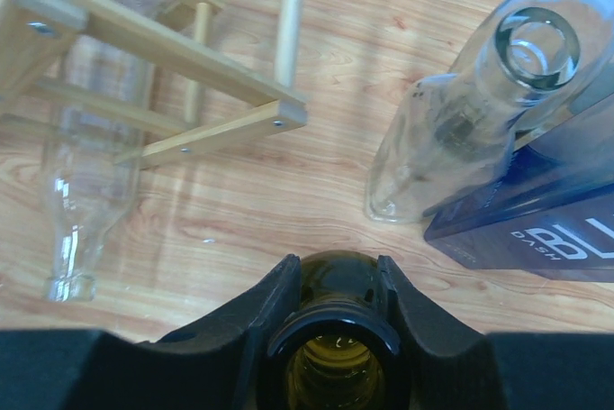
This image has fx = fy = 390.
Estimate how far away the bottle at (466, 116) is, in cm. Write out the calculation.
Actual size ≈ 5.8 cm
Edges: (436, 75), (505, 170)
Size in pixels = √((505 - 436)² + (170 - 75)²) = 117 px
Depth = focal length · actual size / size in pixels = 390 · 5.8 / 117 = 19.3 cm
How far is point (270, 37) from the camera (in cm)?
38.5
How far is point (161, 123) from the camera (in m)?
0.26
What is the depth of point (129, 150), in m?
0.29
